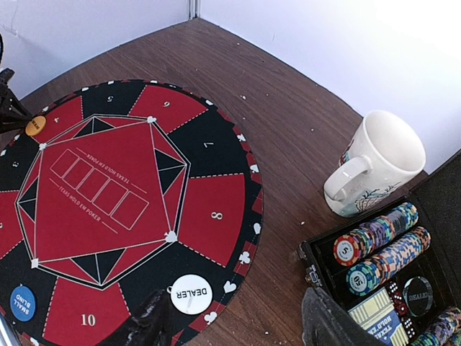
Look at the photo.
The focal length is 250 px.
With respect to the gripper tips, the lateral displacement of the black case at pixel (436, 197) is 306 mm to the right.
Projected onto the approach axis, the distance from the fingertips to the black case at pixel (436, 197) comes to 181 mm.
Along the camera's viewing axis, the cream mug at pixel (364, 185) is 253 mm out.
